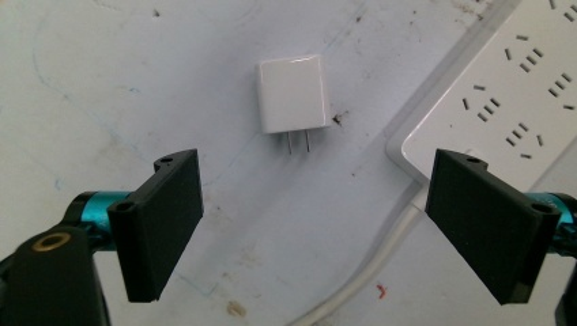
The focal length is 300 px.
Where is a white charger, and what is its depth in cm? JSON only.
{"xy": [293, 98], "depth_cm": 18.9}
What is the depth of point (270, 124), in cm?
19.0
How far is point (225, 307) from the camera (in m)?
0.222
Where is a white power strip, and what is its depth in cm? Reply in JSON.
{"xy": [496, 112], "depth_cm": 19.1}
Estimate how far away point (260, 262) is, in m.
0.221
